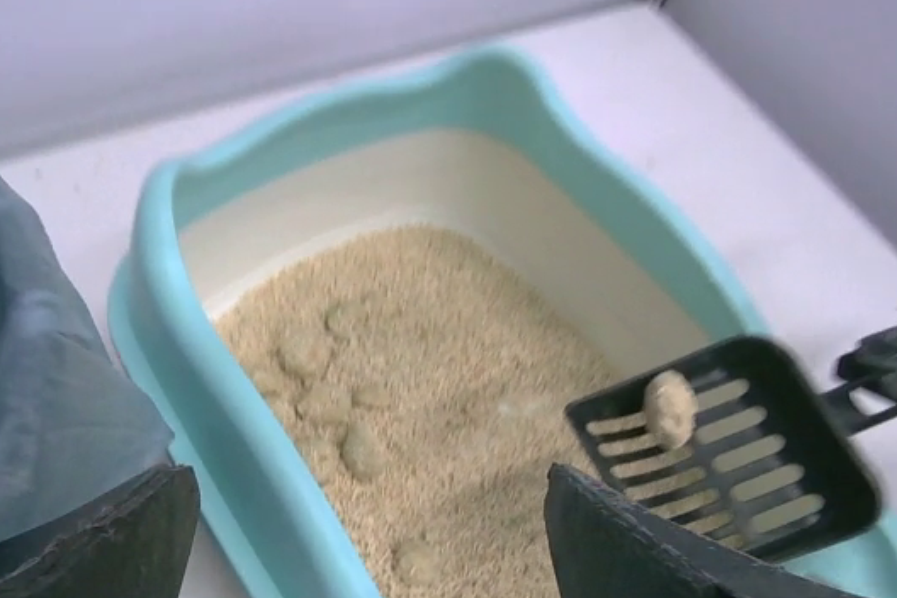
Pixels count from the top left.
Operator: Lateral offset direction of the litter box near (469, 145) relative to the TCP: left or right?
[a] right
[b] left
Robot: [a]
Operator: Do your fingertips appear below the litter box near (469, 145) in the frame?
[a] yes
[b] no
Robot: [a]
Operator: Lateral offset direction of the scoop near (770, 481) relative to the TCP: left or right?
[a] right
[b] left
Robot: [a]
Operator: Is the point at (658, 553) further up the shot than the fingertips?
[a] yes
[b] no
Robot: [b]
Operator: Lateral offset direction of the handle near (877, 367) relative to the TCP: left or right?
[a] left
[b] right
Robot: [b]
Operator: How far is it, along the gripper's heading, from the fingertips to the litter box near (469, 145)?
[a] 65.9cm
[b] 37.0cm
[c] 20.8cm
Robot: [b]
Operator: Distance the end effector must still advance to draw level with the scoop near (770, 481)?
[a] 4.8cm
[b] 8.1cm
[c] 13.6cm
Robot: [b]
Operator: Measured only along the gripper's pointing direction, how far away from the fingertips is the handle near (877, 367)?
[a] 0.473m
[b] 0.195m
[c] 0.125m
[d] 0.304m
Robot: [c]
